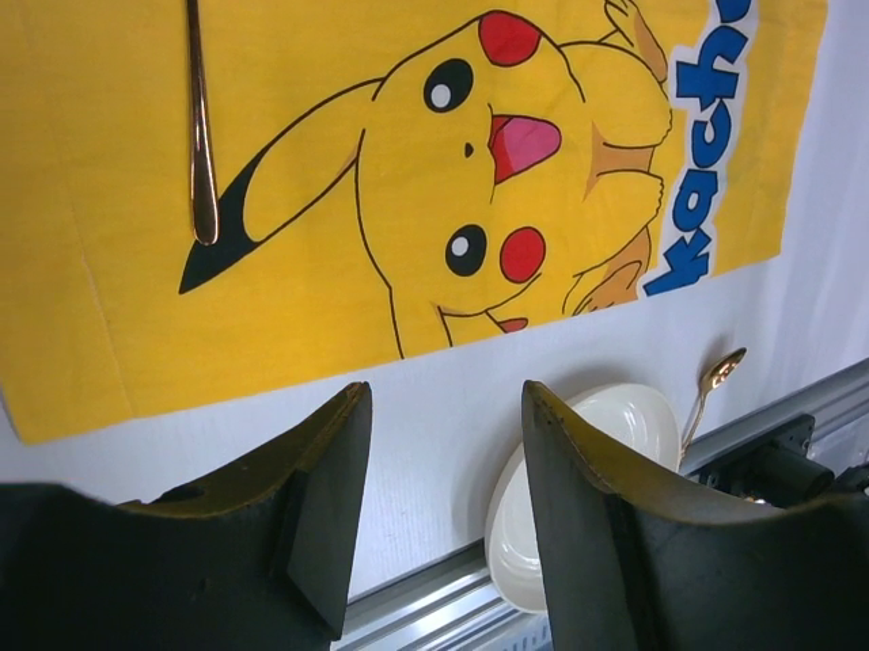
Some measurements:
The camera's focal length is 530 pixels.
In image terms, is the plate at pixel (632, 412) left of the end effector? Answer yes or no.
no
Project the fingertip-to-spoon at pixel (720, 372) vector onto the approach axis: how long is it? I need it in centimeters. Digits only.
19.7
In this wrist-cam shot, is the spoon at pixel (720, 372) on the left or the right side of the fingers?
right
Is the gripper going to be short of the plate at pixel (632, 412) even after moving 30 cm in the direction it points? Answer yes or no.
no
